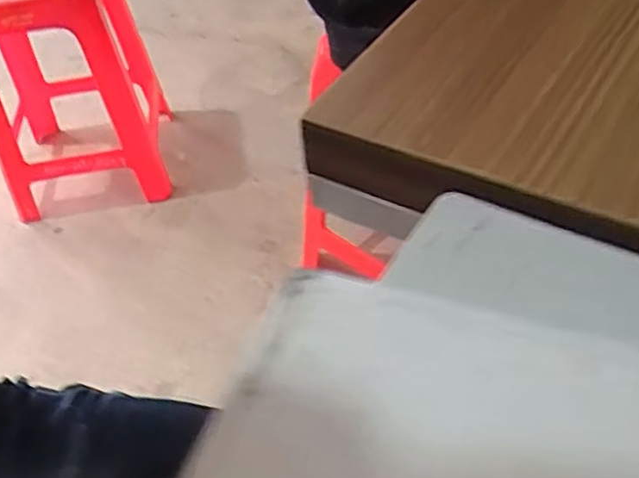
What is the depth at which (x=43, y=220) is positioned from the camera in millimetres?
1348

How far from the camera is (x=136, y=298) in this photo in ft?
3.740

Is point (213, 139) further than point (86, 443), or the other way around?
point (213, 139)

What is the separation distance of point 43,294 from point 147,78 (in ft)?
1.940

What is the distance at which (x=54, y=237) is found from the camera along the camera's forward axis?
1.306m

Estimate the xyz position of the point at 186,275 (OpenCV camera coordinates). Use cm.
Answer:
(-24.7, 6.7, 119.6)

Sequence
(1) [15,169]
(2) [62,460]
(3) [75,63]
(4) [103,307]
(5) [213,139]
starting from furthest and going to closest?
1. (3) [75,63]
2. (5) [213,139]
3. (1) [15,169]
4. (4) [103,307]
5. (2) [62,460]

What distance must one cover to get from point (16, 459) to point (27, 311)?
82.4 cm

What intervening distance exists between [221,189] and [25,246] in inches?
16.37

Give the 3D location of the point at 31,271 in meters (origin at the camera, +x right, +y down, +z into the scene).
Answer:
(-0.549, 0.062, 1.199)

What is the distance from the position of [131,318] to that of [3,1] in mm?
600

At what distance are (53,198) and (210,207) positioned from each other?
0.361m

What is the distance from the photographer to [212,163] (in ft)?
4.700

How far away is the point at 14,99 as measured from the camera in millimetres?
1457

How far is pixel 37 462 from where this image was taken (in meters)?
0.379

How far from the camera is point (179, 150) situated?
1.475m

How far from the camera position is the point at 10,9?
110.6cm

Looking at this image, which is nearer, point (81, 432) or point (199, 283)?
point (81, 432)

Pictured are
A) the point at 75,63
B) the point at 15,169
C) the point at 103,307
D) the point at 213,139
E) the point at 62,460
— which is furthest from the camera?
the point at 75,63

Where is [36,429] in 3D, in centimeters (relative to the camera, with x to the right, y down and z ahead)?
(-17.8, 12.0, 39.3)

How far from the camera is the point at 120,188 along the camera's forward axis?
4.480 feet
